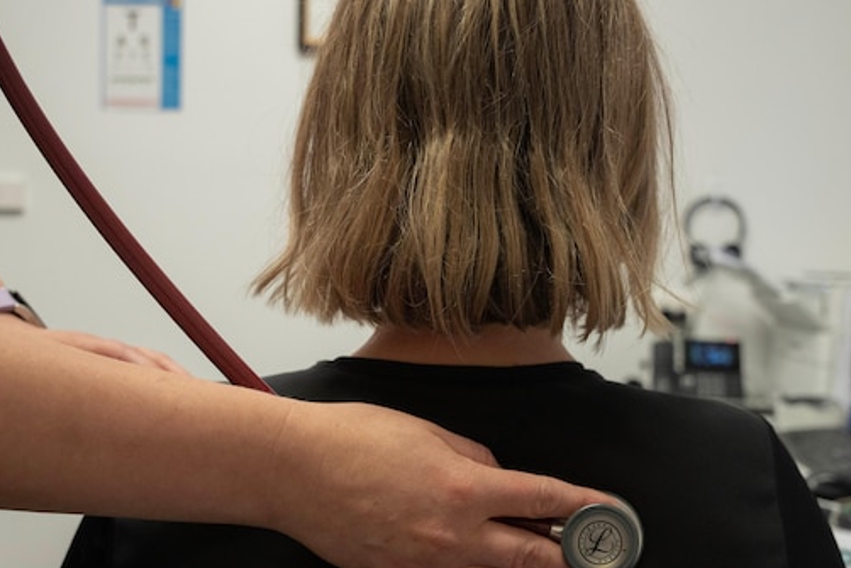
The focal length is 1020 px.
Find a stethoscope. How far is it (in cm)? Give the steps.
Position in the image: (595, 538)
Endpoints: (502, 521), (641, 545)
Size in the image = √((641 − 502)² + (545 − 521)²) = 141 px
Real size ≈ 7.8 cm
Depth = focal length × real size ÷ size in the image = 1020 × 7.8 ÷ 141 = 56.4 cm
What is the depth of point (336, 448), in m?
0.527
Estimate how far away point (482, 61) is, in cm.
64.7
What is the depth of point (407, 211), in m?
0.653
